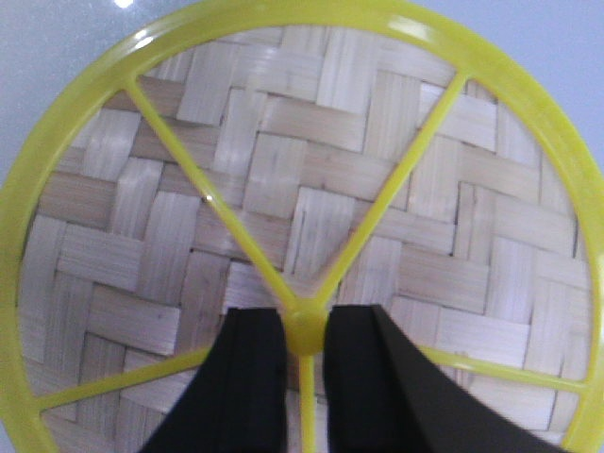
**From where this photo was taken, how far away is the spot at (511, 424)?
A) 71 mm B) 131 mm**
A

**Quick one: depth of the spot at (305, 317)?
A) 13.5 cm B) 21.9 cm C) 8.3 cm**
A

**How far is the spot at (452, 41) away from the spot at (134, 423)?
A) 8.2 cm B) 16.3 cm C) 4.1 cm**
B

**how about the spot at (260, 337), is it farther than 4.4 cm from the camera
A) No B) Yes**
B

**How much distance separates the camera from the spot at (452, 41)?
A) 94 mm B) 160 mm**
B

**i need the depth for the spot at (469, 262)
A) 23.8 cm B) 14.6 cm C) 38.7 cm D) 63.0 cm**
B

